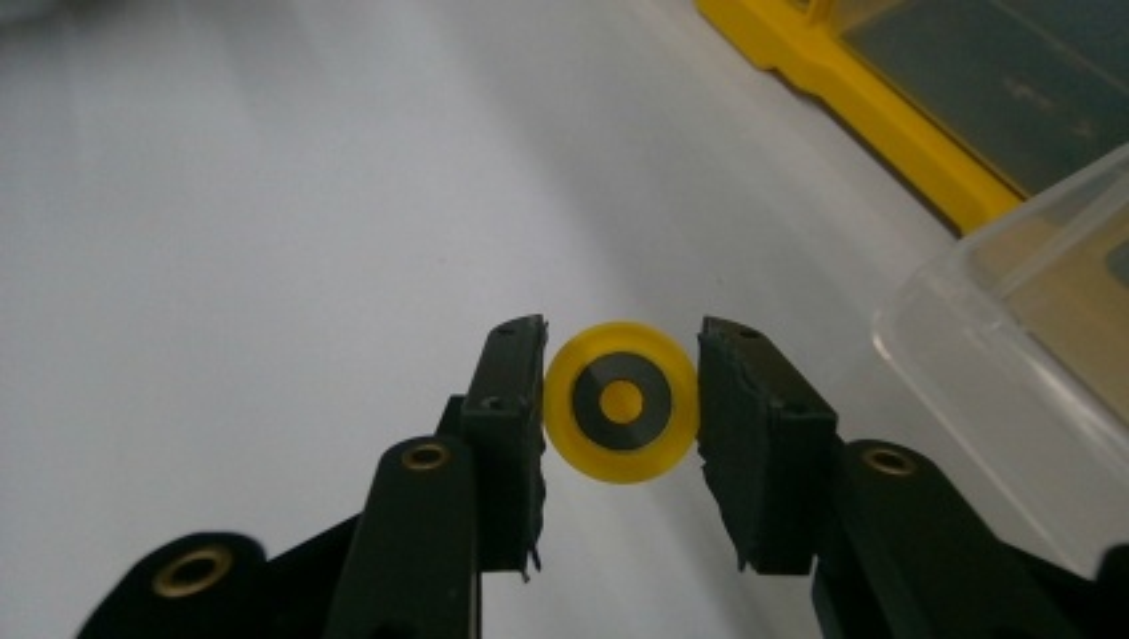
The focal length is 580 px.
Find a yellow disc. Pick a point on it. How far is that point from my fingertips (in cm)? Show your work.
Where the fingertips would meet: pixel (609, 353), depth ≈ 11.2 cm
Yellow disc: pixel (613, 342), depth ≈ 9.0 cm
Forward = object depth - fingertip depth = 9.0 - 11.2 = -2.2 cm
Right of the fingertips ≈ -0.1 cm
Down from the fingertips ≈ -0.3 cm
Distance = √(forward² + right² + down²) = √((-2.2)² + (-0.1)² + (-0.3)²) = 2.2 cm
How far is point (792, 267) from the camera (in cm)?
21.0
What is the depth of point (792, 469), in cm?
6.9
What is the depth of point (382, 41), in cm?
28.2
